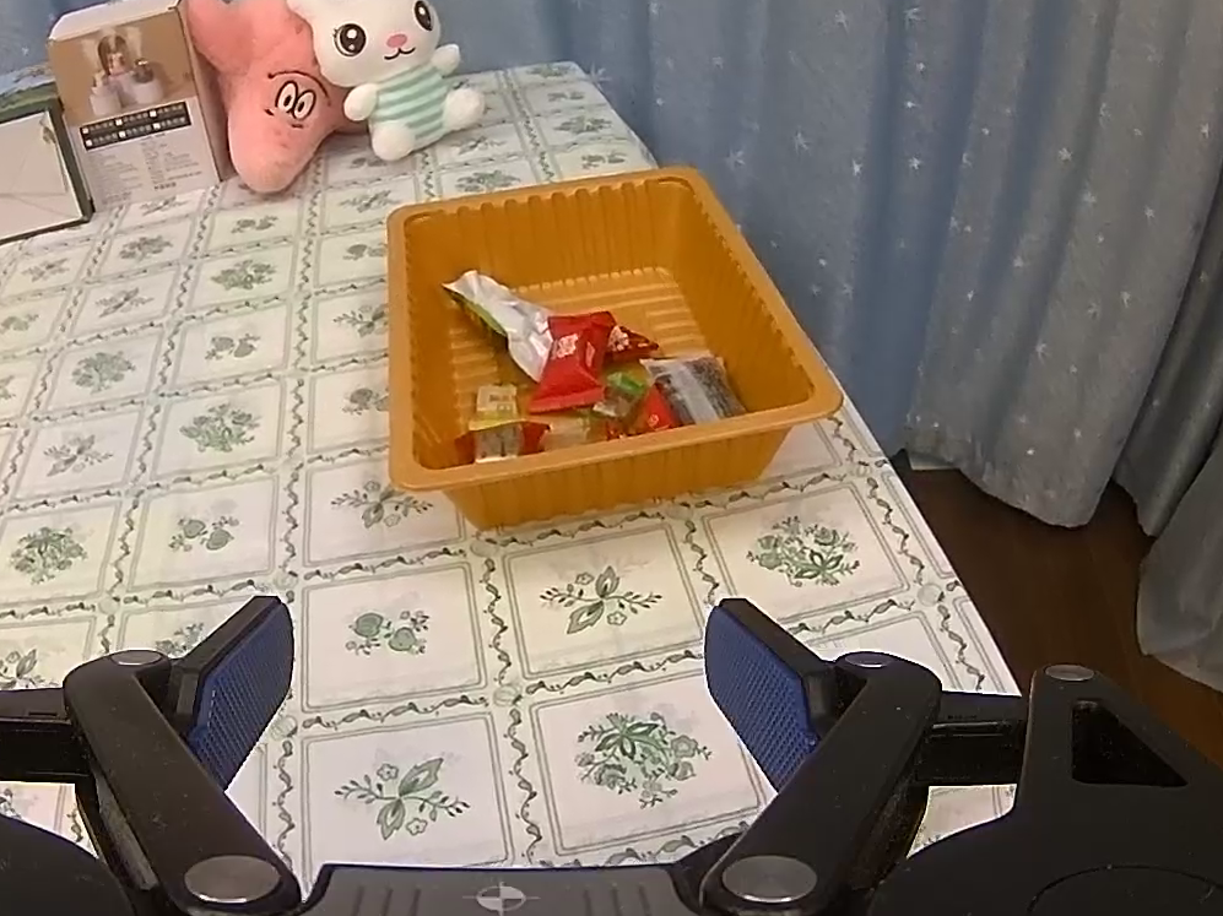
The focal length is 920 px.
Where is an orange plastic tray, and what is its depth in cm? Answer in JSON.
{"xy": [574, 218], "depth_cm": 61.4}
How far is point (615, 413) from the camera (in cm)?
50.0
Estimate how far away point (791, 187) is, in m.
1.084
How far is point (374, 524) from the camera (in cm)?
47.9
